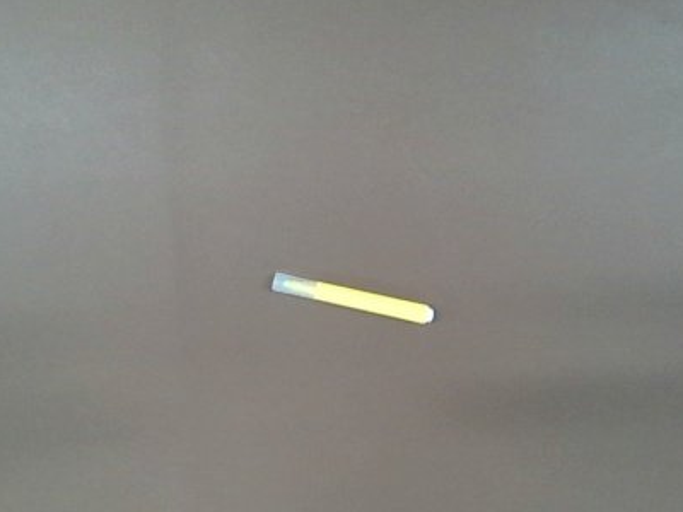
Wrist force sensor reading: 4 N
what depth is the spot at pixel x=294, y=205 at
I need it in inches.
Somewhere near 21.2 in.
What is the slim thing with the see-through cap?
It looks like a yellow pen or marker.
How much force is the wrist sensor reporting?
The wrist force sensor is reporting 4 N.
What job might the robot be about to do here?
It may be about to pick up the lone item lying on the surface, though no action is visible yet.
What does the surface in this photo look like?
A plain, brownish-grey flat surface
